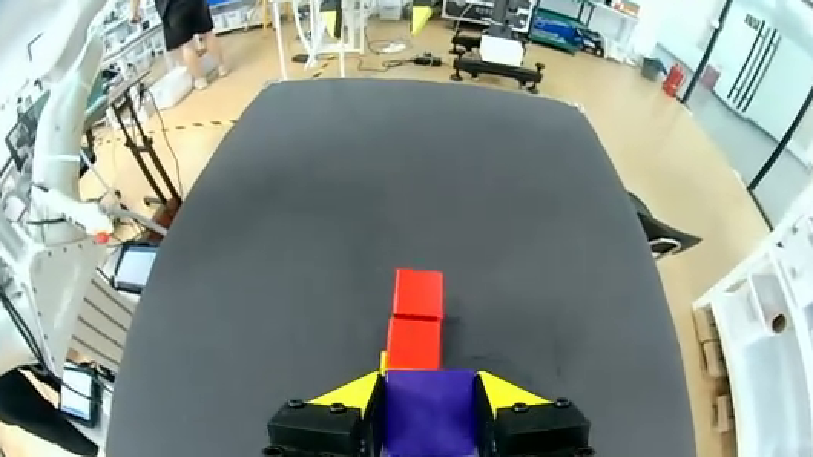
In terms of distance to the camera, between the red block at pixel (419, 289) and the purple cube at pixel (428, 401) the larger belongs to the red block.
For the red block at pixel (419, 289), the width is 1.1 inches.
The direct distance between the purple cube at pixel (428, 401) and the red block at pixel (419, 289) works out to 3.7 inches.
